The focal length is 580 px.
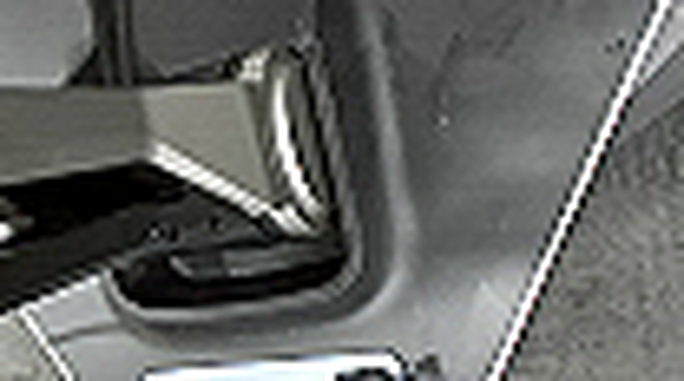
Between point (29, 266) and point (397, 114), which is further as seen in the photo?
point (397, 114)

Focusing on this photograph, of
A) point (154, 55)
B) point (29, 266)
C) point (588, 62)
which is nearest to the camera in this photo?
point (29, 266)

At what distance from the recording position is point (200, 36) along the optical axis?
476mm

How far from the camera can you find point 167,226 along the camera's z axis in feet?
1.07

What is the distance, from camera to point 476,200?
387 millimetres

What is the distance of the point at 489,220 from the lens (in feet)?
1.26

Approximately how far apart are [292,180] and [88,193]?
117 mm

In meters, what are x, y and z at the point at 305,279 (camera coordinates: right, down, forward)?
(-0.027, 0.067, 0.430)

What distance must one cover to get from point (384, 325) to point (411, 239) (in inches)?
2.58

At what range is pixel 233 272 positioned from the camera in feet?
1.57

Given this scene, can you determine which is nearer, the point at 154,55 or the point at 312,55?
the point at 312,55

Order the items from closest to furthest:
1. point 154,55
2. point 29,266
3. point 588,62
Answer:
point 29,266 → point 588,62 → point 154,55

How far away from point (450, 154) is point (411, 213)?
49 millimetres

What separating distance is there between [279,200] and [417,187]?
0.329ft

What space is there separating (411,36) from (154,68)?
225 mm

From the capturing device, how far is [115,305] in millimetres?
474

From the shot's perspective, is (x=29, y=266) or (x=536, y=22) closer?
(x=29, y=266)

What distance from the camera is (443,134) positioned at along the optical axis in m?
0.39

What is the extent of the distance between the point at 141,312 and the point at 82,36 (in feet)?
0.77

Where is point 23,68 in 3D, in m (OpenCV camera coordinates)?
(-0.278, -0.106, 0.503)

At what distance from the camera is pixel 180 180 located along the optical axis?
1.065 feet

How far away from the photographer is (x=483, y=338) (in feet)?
1.28

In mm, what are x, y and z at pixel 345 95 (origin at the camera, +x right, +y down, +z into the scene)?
(2, -67, 407)
